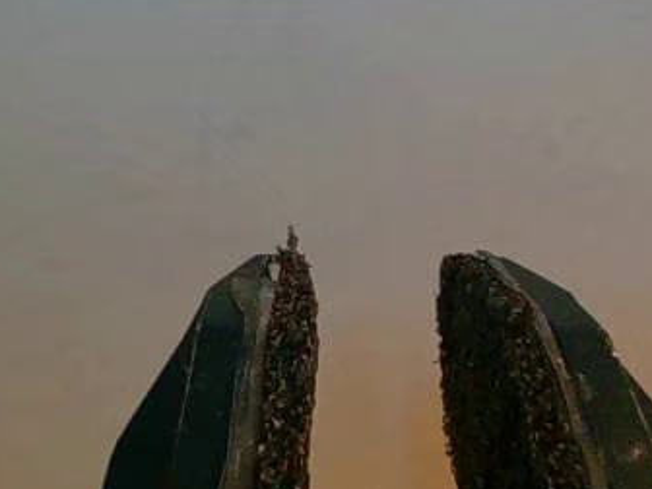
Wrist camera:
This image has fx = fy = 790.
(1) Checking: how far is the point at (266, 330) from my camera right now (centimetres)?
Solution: roughly 8.5 cm
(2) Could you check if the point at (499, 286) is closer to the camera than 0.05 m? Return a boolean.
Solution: false
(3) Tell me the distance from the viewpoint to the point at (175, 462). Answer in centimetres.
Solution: roughly 7.3 cm
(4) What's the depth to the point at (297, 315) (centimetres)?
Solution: roughly 9.4 cm
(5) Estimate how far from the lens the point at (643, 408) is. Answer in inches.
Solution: roughly 3.1 in
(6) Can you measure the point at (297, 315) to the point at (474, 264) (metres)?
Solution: roughly 0.025 m
